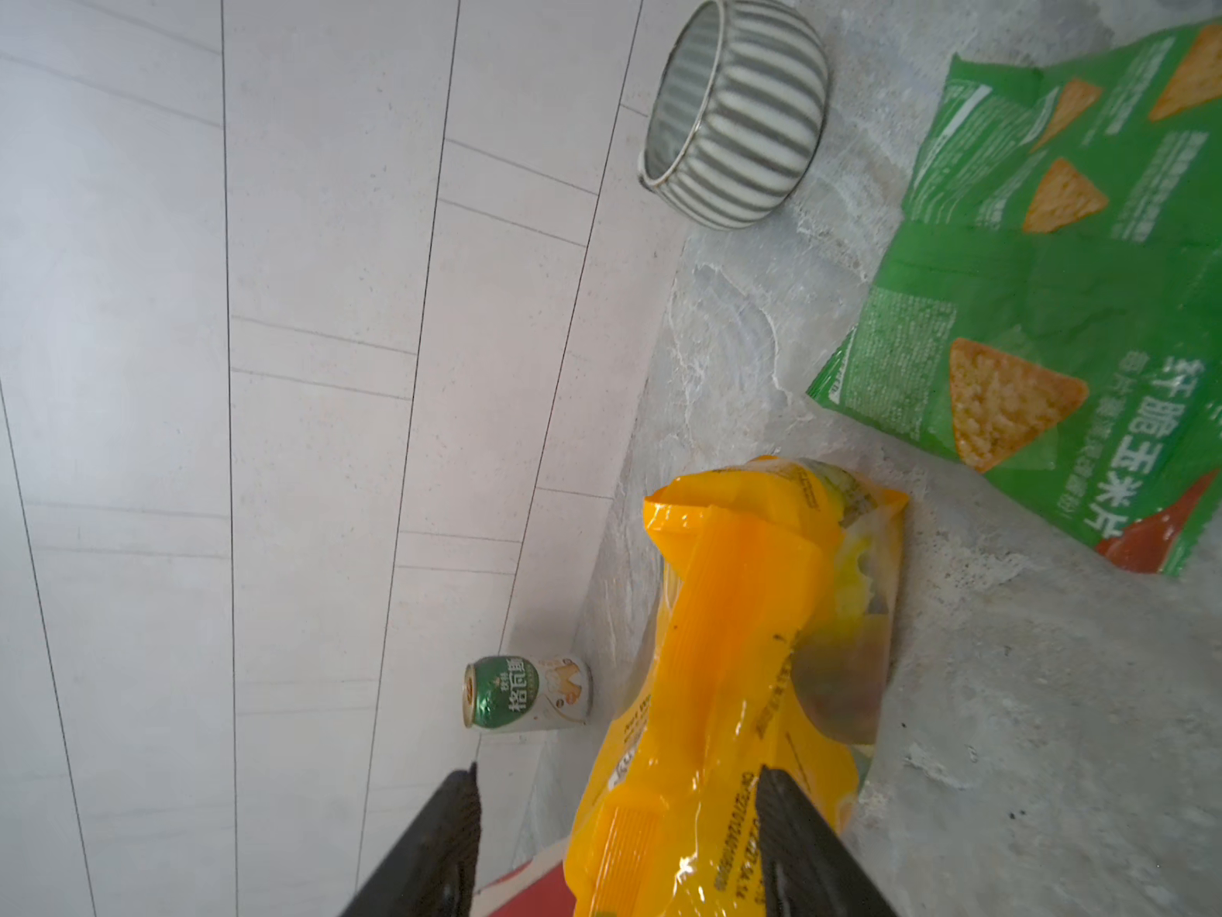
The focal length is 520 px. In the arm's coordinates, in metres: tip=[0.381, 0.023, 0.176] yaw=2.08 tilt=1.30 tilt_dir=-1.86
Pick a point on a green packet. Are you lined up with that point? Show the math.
Green packet: at (1104, 280)
Spot straight below the gripper: (1116, 746)
Gap right in the picture ≈ 0.038 m (as if seen from straight overhead; perspective puts the point's pixel left of the landing spot)
Gap up in the picture ≈ 0.113 m
Picture right, in the arm's axes = (cos(yaw), sin(yaw)) = (cos(2.08), sin(2.08)) = (-0.487, 0.873)
Picture up, in the arm's axes = (-sin(yaw), cos(yaw)) = (-0.873, -0.487)
Move = gap right × picture right + gap up × picture up = 0.038 × (-0.487, 0.873) + 0.113 × (-0.873, -0.487) = (-0.117, -0.022) m
Goal = tip + move = (0.381, 0.023) + (-0.117, -0.022) = (0.264, 0.001) m
Length of the move = √((-0.117)² + (-0.022)²) = 0.119 m
Lined up (within 0.02 m)? 0.119 ≥ 0.02, so no
